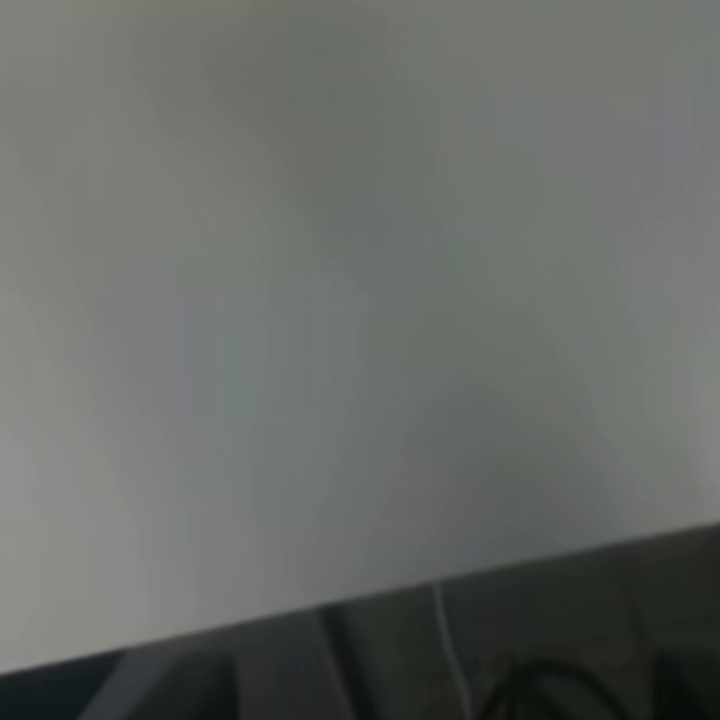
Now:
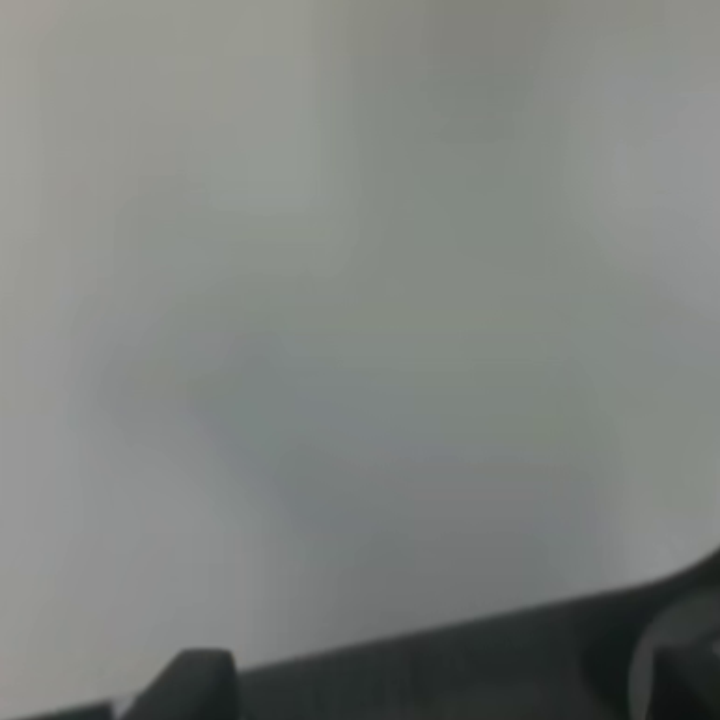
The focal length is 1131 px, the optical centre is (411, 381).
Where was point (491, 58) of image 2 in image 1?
[567, 43]
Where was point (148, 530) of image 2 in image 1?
[274, 491]
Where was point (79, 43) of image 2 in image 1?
[157, 52]
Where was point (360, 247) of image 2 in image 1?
[447, 234]
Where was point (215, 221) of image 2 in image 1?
[306, 216]
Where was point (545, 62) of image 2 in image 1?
[623, 43]
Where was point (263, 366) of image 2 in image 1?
[364, 347]
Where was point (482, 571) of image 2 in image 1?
[580, 520]
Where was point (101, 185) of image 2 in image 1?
[195, 188]
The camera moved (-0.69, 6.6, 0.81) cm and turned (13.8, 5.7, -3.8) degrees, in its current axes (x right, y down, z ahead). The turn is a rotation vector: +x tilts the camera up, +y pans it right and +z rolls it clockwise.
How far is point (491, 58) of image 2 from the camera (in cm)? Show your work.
Same point in image 1: (567, 43)
Lens distortion: small
Corrected for the turn = (567, 43) rotated by (-13.8, -5.7, 3.8) degrees = (461, 333)
Disparity in y = 333 - 58 = 275 px
Pixels from centre = 333 - 381 = -48 px
Depth = (focal length * move down - pixels from centre * move ahead) / disparity = (1131 * 6.6 - (-48) * 0.81) / 275 = (7464.6 - (-38.88)) / 275 = 7503.48 / 275 = 27.3 cm
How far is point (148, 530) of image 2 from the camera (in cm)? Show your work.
Same point in image 1: (274, 491)
Lens distortion: small
Corrected for the turn = (274, 491) rotated by (-13.8, -5.7, 3.8) degrees = (130, 769)
Disparity in y = 769 - 530 = 239 px
Pixels from centre = 769 - 381 = 388 px
Depth = (focal length * move down - pixels from centre * move ahead) / disparity = (1131 * 6.6 - 388 * 0.81) / 239 = (7464.6 - 314.28) / 239 = 7150.32 / 239 = 29.9 cm
